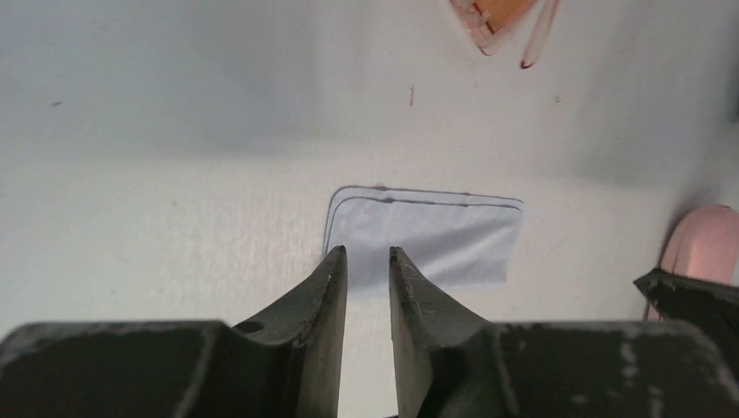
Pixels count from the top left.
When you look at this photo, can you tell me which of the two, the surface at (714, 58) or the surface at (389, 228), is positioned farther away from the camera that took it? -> the surface at (714, 58)
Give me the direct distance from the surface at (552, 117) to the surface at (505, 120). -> 0.039 meters
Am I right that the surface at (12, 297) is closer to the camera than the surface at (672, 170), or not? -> yes
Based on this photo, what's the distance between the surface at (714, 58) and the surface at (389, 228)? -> 0.285 meters
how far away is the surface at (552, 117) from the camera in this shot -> 0.241 meters
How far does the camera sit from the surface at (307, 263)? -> 0.210 meters
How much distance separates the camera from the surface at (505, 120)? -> 0.227 meters
